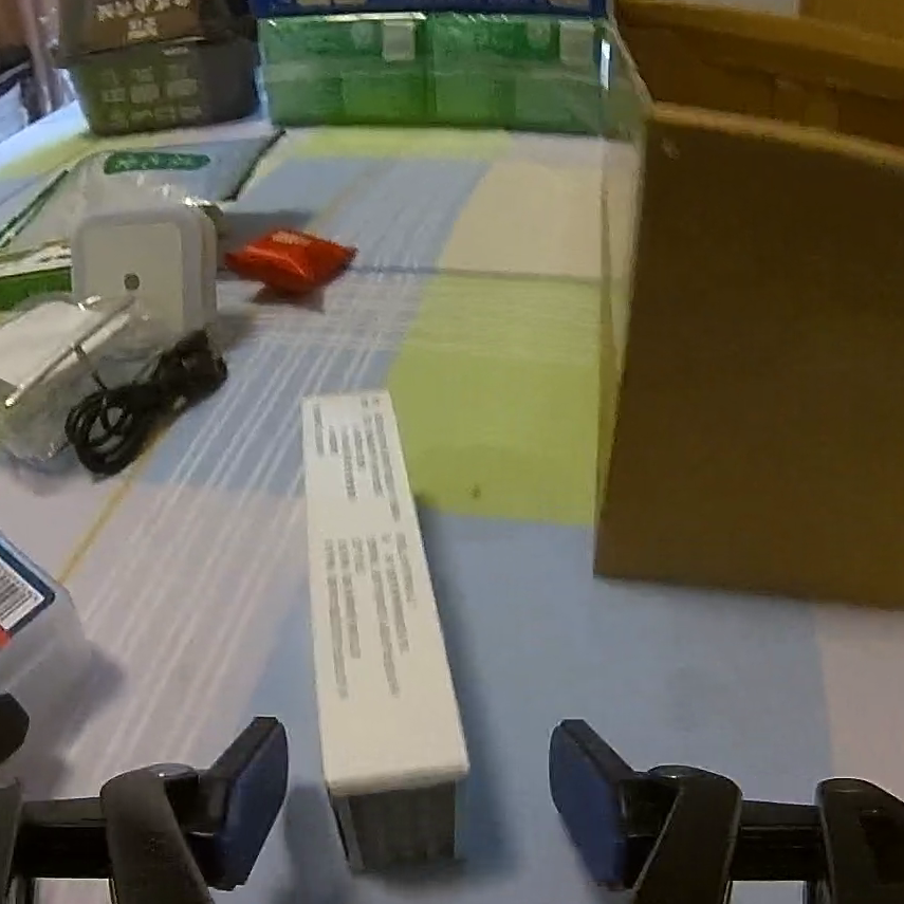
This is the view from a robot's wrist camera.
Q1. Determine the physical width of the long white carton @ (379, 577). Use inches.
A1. The long white carton @ (379, 577): about 1.0 in.

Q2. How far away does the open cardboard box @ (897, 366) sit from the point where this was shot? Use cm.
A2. Estimated at 15.5 cm.

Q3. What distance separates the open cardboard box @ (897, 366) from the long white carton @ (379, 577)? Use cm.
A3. approx 13.0 cm

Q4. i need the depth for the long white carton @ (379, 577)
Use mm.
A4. It's 172 mm away.

